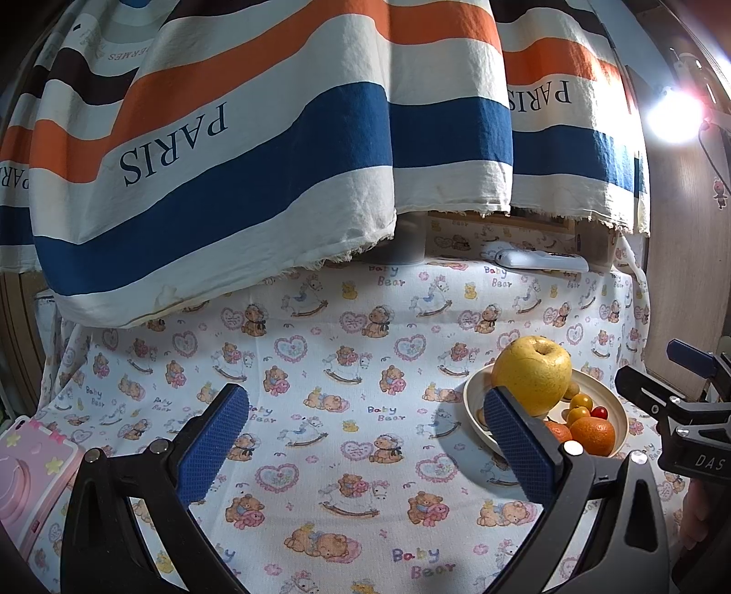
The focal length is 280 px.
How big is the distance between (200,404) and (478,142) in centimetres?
39.3

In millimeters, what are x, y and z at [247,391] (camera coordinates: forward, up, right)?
(291, -99, -133)

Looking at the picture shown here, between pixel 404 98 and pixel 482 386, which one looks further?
pixel 482 386

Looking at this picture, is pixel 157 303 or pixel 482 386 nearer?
pixel 157 303

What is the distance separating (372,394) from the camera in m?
0.303

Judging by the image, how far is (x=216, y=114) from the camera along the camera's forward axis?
186mm

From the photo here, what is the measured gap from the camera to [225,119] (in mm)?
187

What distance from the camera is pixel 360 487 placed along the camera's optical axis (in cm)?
18.4

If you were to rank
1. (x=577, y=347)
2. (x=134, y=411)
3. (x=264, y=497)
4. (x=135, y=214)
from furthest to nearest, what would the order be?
(x=577, y=347), (x=134, y=411), (x=135, y=214), (x=264, y=497)

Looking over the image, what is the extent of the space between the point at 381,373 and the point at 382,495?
0.498ft

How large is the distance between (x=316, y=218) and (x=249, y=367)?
0.659ft

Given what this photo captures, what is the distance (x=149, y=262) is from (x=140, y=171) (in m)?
0.093

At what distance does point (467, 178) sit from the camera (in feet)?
0.716

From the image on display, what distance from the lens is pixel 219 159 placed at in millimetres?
194

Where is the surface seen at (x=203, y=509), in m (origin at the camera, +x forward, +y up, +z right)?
(0.143, -0.153, -0.120)

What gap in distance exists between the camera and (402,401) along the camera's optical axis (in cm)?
29.6

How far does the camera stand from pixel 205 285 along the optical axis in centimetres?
20.8
